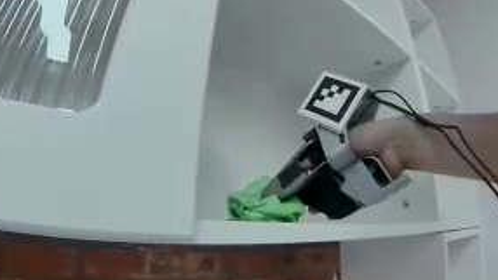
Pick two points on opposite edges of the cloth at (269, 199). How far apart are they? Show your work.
Physical size ≈ 9.7 cm
Edges: (227, 199), (296, 199)
Size in pixels = 296 − 227 = 69 px
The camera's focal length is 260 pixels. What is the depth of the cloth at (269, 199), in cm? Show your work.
Distance = focal length × physical size ÷ size in pixels = 260 × 9.7 ÷ 69 = 36.6 cm
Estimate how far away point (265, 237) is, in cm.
18.3
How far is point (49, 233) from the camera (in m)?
0.097
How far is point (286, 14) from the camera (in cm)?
37.1
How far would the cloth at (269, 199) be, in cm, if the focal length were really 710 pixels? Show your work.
Distance = focal length × physical size ÷ size in pixels = 710 × 9.7 ÷ 69 = 99.8 cm
